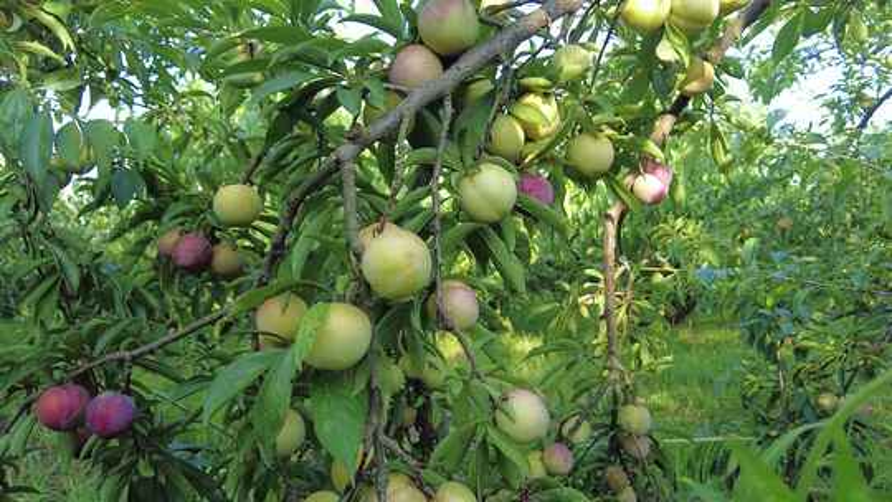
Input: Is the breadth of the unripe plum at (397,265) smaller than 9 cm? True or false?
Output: True
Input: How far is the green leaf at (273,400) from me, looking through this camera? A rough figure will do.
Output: About 78 cm from the camera.
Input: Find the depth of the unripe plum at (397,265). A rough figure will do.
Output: Estimated at 81 cm.
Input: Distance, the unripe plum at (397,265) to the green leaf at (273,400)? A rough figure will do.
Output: About 12 cm.
